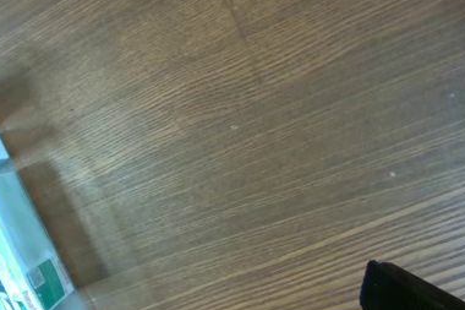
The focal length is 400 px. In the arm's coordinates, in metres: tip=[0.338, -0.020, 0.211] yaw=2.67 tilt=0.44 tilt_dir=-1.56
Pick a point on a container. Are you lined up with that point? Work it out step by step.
Container: pixel (34, 300)
Going straight down, the gripper lands at: (243, 164)
Error right in the picture: about -0.153 m
Error up in the picture: about -0.104 m
Picture right, in the arm's axes = (cos(yaw), sin(yaw)) = (cos(2.67), sin(2.67)) = (-0.891, 0.454)
Picture up, in the arm's axes = (-sin(yaw), cos(yaw)) = (-0.454, -0.891)
Move = error right * picture right + error up * picture up = -0.153 * (-0.891, 0.454) + (-0.104) * (-0.454, -0.891) = (0.184, 0.023) m
Goal = tip + move = (0.338, -0.020) + (0.184, 0.023) = (0.522, 0.003) m
Length of the move = sqrt(0.184^2 + 0.023^2) = 0.185 m
Lined up (within 0.02 m)? 0.185 >= 0.02, so no
